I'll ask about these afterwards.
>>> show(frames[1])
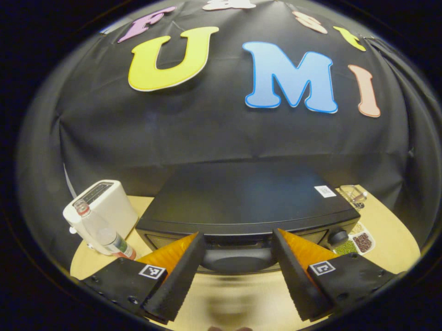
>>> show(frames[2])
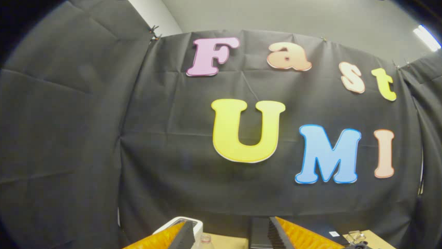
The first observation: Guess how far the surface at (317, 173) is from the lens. 28.1 cm
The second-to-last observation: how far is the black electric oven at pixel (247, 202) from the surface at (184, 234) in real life 10.8 cm
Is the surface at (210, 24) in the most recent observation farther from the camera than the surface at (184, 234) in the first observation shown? yes
